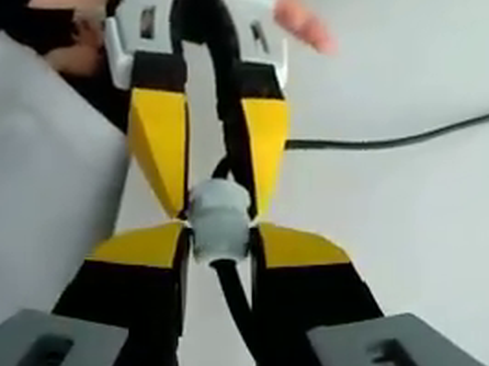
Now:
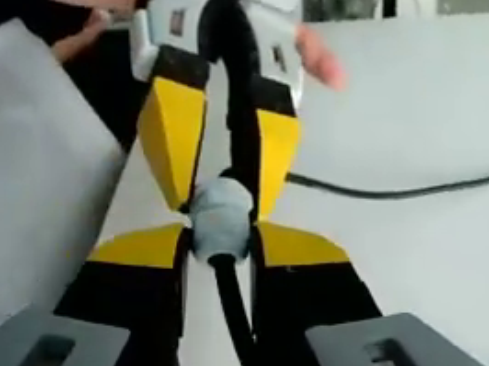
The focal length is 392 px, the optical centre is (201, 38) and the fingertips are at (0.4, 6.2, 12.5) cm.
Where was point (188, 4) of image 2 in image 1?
[157, 1]
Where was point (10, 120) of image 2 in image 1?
[10, 130]
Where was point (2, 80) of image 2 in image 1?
out of view
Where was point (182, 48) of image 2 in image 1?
[156, 51]
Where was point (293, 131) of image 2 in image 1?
[282, 114]
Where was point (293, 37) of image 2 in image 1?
[271, 10]
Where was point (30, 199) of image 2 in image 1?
[42, 202]
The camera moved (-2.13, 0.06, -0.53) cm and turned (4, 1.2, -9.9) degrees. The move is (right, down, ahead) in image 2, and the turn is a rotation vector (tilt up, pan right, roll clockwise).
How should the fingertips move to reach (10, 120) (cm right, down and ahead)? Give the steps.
In image 1: (10, 130)
Lens distortion: too large to triangulate
Estimated depth ≈ 30.8 cm
Right of the camera ≈ -16.7 cm
Down from the camera ≈ 7.1 cm
Offset = (right, down, depth) - fingertips = (-16.7, 7.1, 30.8) - (0.4, 6.2, 12.5) = (-17.1, 0.9, 18.3) cm
Between the fingers? no
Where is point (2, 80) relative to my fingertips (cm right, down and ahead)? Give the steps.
In image 1: out of view, so can't triangulate
Estimated depth ≈ 32.0 cm
Right of the camera ≈ -18.0 cm
Down from the camera ≈ 3.7 cm
Offset = (right, down, depth) - fingertips = (-18.0, 3.7, 32.0) - (0.4, 6.2, 12.5) = (-18.4, -2.5, 19.5) cm
Between the fingers? no
